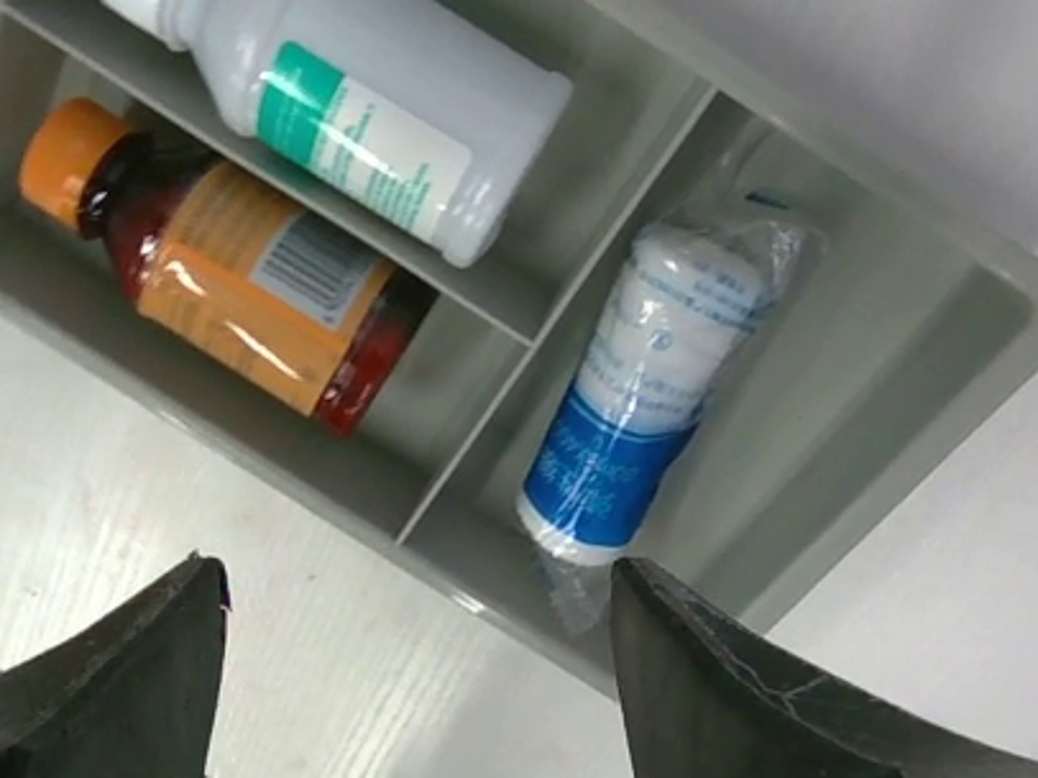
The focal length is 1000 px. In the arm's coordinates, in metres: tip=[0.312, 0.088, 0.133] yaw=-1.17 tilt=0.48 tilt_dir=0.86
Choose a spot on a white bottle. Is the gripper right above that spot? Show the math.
White bottle: pixel (336, 65)
Where the gripper would land: (508, 366)
Error right in the image ≈ -0.035 m
Error up in the image ≈ 0.065 m
Image right, in the arm's axes = (cos(yaw), sin(yaw)) = (cos(-1.17), sin(-1.17)) = (0.390, -0.921)
Image up, in the arm's axes = (-sin(yaw), cos(yaw)) = (0.921, 0.390)
Move = error right · image right + error up · image up = -0.035 · (0.390, -0.921) + 0.065 · (0.921, 0.390) = (0.046, 0.058) m
New position = tip + move = (0.312, 0.088) + (0.046, 0.058) = (0.358, 0.146) m
Length of the move = √(0.046² + 0.058²) = 0.074 m
Lined up (within 0.02 m)? 0.074 ≥ 0.02, so no
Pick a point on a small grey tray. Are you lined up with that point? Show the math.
Small grey tray: pixel (926, 318)
Where the gripper would land: (508, 366)
Error right in the image ≈ 0.095 m
Error up in the image ≈ 0.009 m
Image right, in the arm's axes = (cos(yaw), sin(yaw)) = (cos(-1.17), sin(-1.17)) = (0.390, -0.921)
Image up, in the arm's axes = (-sin(yaw), cos(yaw)) = (0.921, 0.390)
Move = error right · image right + error up · image up = 0.095 · (0.390, -0.921) + 0.009 · (0.921, 0.390) = (0.045, -0.084) m
New position = tip + move = (0.312, 0.088) + (0.045, -0.084) = (0.357, 0.004) m
Length of the move = √(0.045² + (-0.084)²) = 0.095 m
Lined up (within 0.02 m)? 0.095 ≥ 0.02, so no
